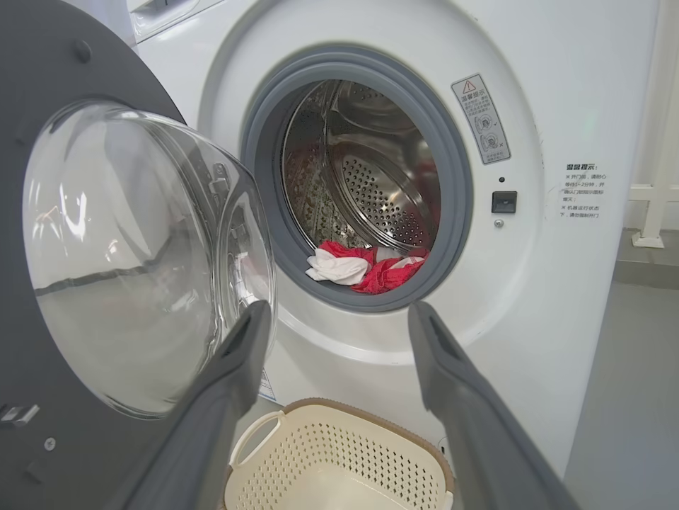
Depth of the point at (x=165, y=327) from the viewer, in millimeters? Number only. 261
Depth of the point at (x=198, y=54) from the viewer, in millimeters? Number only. 419
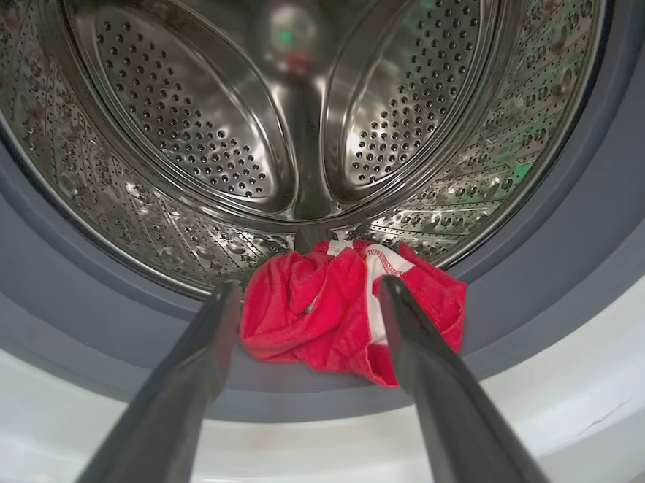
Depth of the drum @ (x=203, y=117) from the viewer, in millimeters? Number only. 397
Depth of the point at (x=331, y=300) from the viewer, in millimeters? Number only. 203
